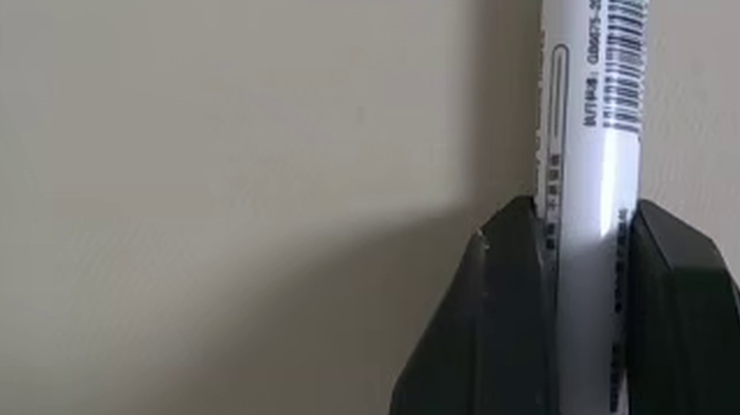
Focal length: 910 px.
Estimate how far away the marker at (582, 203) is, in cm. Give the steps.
Physical size ≈ 1.2 cm
Endpoints: (536, 201), (633, 206)
Size in the image = √((633 - 536)² + (206 - 201)²) = 97 px
Distance = focal length × physical size / size in the image = 910 × 1.2 / 97 = 11.3 cm
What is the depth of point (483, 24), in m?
0.121
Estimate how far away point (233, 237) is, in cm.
11.5
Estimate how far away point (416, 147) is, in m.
0.118
